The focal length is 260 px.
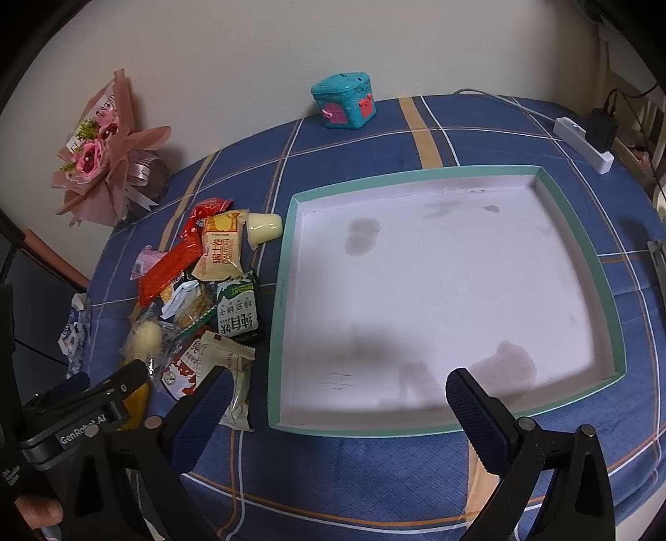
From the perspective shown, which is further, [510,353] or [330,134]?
[330,134]

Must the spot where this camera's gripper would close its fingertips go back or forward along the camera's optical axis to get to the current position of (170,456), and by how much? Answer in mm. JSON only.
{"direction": "back", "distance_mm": 77}

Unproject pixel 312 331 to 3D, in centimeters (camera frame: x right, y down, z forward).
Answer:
(-2.1, 3.3, 21.8)

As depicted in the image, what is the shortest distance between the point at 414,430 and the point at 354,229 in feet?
0.624

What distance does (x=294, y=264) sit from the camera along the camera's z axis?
0.803 ft

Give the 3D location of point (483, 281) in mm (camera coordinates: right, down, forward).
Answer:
(124, -10, 192)

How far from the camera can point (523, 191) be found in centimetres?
21.7

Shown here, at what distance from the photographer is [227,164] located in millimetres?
420

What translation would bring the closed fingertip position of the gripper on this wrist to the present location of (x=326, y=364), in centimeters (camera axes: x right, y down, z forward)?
(-1.0, 2.1, 7.3)

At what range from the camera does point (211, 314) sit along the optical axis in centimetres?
23.1

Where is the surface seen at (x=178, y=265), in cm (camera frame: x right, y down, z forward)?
(-19.5, -3.4, 27.1)

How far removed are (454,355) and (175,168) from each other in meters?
0.716

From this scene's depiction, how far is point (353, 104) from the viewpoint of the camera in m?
0.309

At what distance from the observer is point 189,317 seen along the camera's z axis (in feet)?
0.777

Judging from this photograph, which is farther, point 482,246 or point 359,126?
point 359,126

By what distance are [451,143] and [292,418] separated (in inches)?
14.30

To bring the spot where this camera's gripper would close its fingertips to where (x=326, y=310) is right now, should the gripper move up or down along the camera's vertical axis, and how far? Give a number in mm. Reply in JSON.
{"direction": "up", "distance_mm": 21}

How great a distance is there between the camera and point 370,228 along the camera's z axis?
248 mm

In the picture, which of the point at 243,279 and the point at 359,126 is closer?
the point at 243,279

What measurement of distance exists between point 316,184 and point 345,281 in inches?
5.86

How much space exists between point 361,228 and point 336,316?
0.309 feet

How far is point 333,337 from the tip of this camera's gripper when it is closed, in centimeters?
8.2

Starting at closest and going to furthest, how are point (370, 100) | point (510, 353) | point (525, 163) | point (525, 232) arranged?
point (510, 353), point (525, 232), point (525, 163), point (370, 100)

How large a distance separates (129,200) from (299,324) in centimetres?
51.9

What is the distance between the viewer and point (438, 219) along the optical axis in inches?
9.10

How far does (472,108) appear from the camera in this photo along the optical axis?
30.9 cm

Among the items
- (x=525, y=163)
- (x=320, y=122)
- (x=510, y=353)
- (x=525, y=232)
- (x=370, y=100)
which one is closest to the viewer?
(x=510, y=353)
